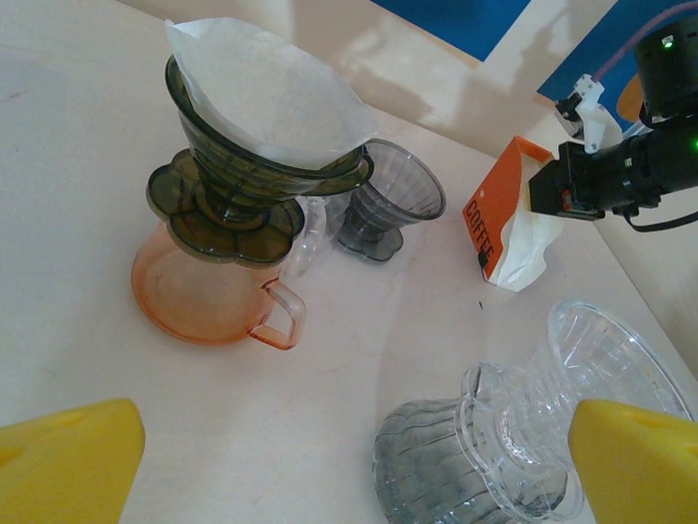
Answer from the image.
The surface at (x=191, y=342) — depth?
11.6 inches.
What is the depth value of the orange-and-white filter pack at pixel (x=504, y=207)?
20.1 inches.
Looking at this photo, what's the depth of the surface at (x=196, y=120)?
7.3 inches.
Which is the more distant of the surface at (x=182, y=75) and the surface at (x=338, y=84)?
The surface at (x=338, y=84).
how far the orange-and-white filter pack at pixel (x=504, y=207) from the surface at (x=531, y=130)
14.3 inches.
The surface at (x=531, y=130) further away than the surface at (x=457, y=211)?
Yes.
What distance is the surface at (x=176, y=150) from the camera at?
15.8 inches.
